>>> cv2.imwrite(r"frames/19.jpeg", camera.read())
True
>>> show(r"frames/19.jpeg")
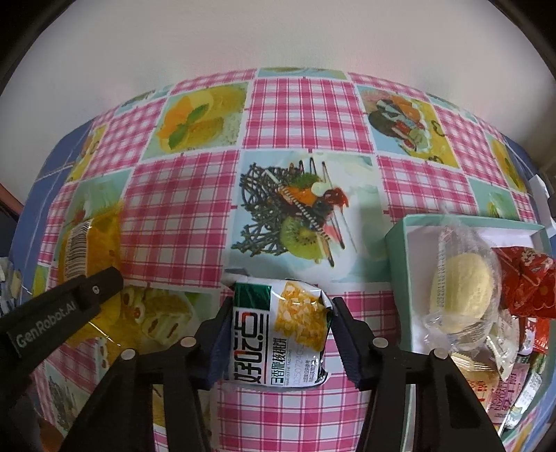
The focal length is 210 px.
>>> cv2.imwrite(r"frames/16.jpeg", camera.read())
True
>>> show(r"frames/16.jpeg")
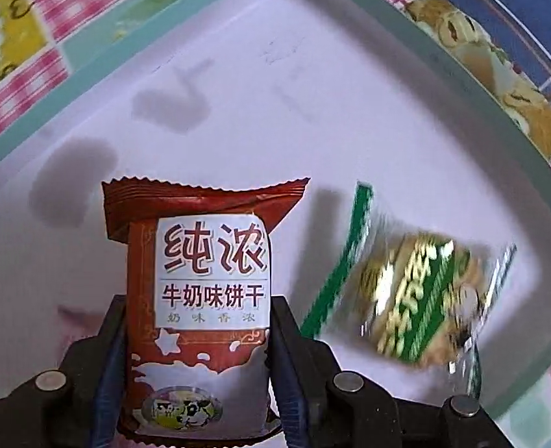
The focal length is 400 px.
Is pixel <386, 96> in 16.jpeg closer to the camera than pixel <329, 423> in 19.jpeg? nope
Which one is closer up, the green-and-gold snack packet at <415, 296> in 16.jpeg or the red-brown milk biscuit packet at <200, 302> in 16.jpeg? the red-brown milk biscuit packet
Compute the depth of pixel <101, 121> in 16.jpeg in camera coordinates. 19.5cm
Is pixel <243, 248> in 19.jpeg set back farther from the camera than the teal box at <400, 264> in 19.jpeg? yep
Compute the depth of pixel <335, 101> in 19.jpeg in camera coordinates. 19.4cm
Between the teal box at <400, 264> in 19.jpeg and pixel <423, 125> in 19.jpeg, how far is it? 19.9cm
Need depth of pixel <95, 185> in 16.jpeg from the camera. 18.6cm
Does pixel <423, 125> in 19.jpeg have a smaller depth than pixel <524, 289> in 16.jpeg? nope
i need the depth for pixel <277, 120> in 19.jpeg 18.8cm
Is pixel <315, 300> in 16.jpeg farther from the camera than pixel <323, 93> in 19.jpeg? nope
